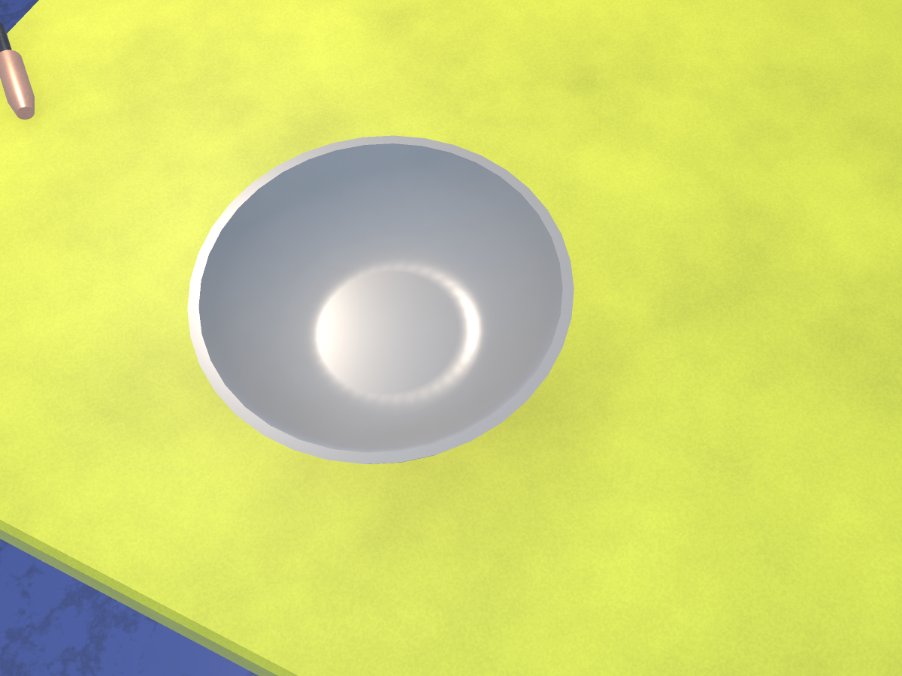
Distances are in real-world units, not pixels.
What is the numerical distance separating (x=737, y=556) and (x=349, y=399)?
0.11 m

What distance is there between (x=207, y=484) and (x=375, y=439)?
49mm

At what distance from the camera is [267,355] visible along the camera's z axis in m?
0.28

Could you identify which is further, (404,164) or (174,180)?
(174,180)

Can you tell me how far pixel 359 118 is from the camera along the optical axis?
339 millimetres

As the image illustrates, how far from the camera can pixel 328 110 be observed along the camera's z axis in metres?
0.34

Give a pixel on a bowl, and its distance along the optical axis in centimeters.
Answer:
[380,300], 29.9 centimeters

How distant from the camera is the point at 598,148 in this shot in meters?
0.33

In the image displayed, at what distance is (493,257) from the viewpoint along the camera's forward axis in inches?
11.70

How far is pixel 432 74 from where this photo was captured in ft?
1.14

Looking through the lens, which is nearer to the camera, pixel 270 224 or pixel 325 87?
pixel 270 224

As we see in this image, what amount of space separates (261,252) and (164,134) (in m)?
0.07

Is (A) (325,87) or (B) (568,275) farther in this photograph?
(A) (325,87)

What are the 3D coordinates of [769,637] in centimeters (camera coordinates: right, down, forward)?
(7.9, 7.5, 25.2)

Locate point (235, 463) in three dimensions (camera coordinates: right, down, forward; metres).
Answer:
(-0.059, 0.035, 0.279)

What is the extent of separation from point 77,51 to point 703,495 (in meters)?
0.26

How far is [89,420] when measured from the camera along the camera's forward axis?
287mm

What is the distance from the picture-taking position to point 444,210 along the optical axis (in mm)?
303
